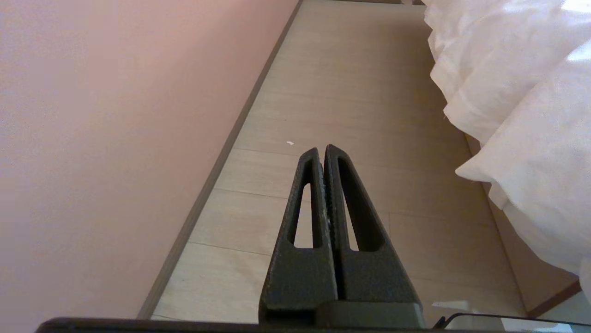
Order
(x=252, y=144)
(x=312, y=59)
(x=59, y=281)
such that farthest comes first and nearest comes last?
(x=312, y=59) → (x=252, y=144) → (x=59, y=281)

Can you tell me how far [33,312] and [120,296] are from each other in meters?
0.190

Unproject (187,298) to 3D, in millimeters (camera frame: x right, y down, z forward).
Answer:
(-278, 327, 764)

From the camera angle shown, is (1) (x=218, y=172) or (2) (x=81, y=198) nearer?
(2) (x=81, y=198)

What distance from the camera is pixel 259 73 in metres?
1.338

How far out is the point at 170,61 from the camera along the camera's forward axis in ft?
2.256

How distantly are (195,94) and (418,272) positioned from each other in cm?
76.3

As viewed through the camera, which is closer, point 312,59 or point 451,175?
point 451,175

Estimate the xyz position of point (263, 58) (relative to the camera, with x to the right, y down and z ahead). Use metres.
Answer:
(-0.148, -0.514, 1.374)

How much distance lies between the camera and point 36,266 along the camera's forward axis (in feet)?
1.394

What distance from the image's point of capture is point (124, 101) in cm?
56.1

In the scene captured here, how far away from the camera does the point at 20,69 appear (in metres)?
0.377

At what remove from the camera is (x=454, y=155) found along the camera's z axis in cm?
109.3

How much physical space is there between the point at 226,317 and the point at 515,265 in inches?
29.71

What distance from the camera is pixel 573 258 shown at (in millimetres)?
449

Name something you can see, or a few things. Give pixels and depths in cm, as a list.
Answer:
- wide low bed (530, 272): 71.5 cm

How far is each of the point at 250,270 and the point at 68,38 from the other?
628 millimetres

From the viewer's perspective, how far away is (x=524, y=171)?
0.369 metres
